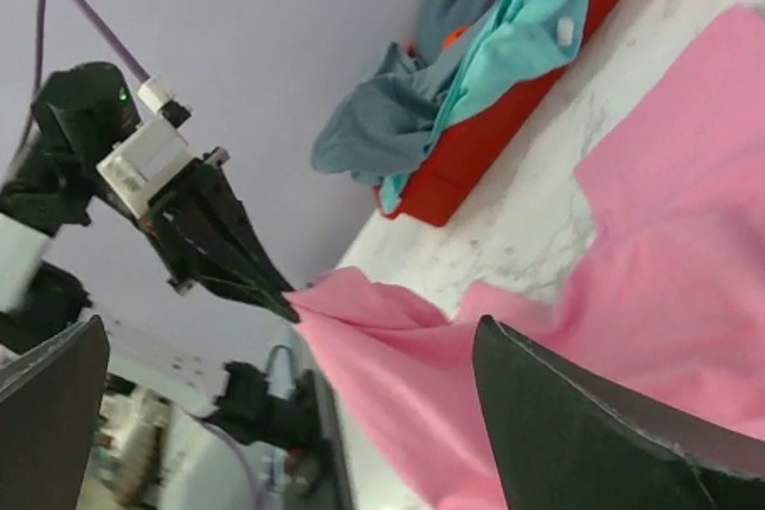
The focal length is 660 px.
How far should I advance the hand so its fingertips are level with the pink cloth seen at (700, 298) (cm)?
17.4 cm.
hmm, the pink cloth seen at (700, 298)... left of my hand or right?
Confirmed: right.
